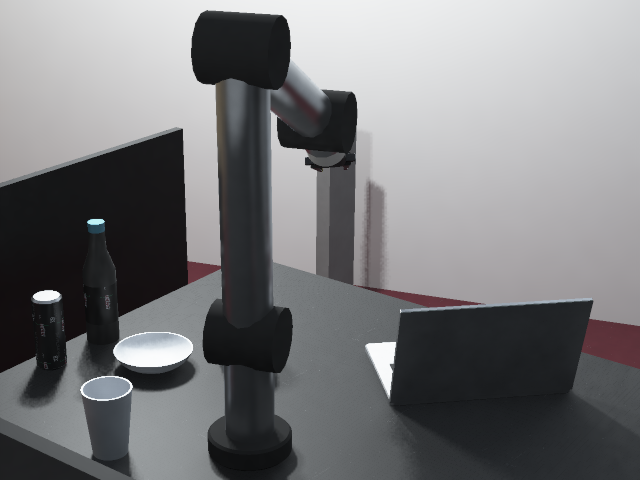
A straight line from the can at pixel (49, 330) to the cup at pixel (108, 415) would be 0.3 meters long.
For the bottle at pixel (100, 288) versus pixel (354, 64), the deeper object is pixel (354, 64).
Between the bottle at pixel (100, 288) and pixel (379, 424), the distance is 0.6 meters.
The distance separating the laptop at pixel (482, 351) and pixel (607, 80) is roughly 2.2 meters.
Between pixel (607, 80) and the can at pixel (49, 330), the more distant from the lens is pixel (607, 80).
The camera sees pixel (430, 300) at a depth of 4.4 meters.
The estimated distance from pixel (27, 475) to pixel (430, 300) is 3.2 meters.
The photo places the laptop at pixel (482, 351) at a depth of 1.9 meters.
